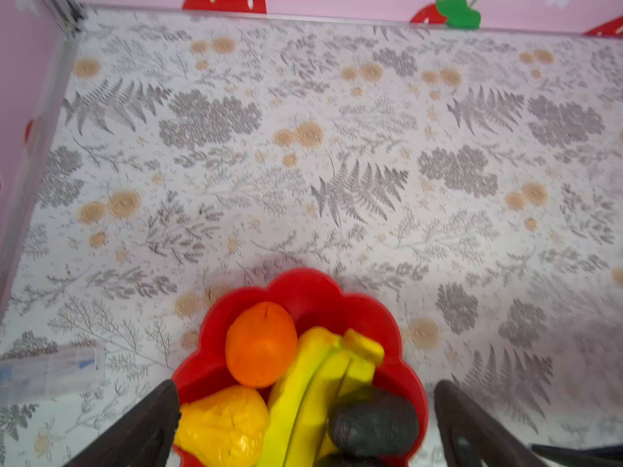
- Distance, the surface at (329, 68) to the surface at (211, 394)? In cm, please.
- 48 centimetres.
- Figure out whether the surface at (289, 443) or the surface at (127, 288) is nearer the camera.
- The surface at (289, 443).
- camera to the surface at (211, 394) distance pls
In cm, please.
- 27 centimetres.
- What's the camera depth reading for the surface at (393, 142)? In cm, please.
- 42 centimetres.
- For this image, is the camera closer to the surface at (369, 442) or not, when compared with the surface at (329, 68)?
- Yes.
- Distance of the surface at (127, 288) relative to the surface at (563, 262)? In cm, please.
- 59 centimetres.
